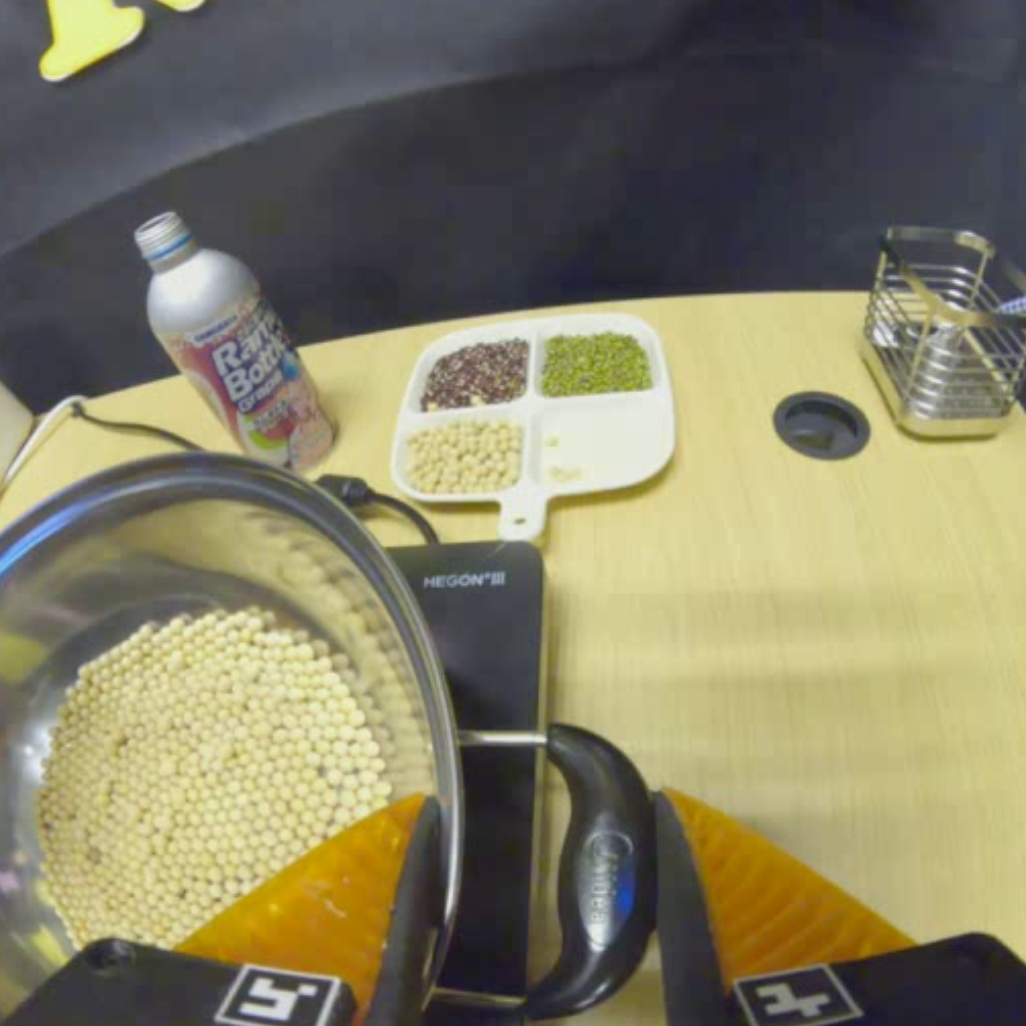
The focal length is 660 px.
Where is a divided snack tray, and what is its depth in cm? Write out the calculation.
Pixel: (596, 439)
Edges: (395, 444), (673, 414)
Apparent size = sqrt((673 - 395)**2 + (444 - 414)**2) = 280 px
Actual size ~ 16.3 cm
Distance from the camera = focal length * actual size / apparent size = 660 * 16.3 / 280 = 38.4 cm
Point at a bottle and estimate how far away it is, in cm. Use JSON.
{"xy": [215, 323], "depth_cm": 30.0}
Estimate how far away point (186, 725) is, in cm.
22.3
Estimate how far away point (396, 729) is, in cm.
19.2
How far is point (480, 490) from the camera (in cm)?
34.5
